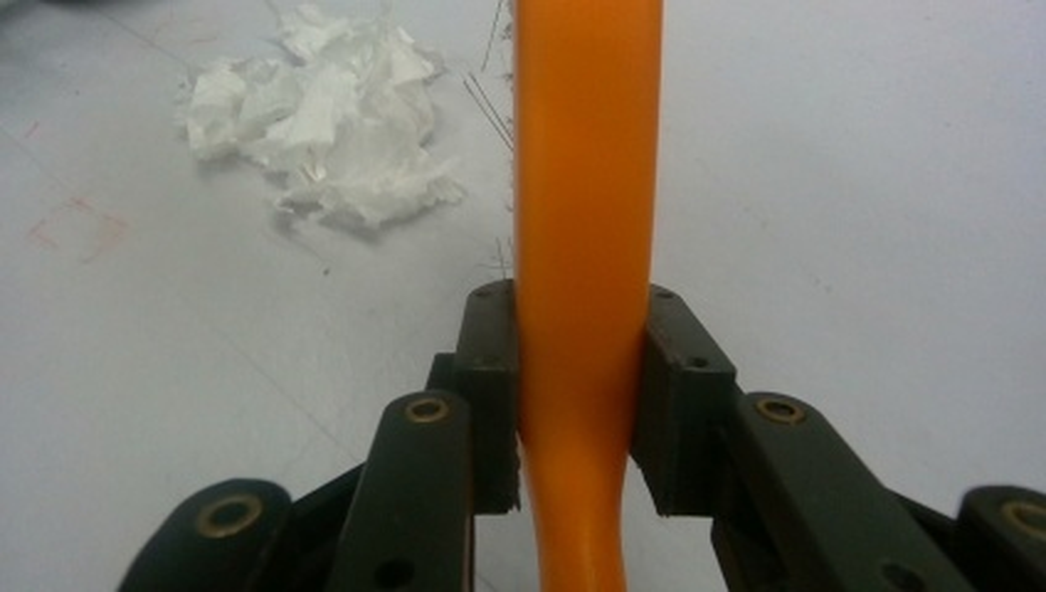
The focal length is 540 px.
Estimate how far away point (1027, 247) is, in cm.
19.3
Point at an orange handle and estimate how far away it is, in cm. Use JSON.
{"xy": [585, 40], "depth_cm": 7.7}
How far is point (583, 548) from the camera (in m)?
0.094
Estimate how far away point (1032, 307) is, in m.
0.181
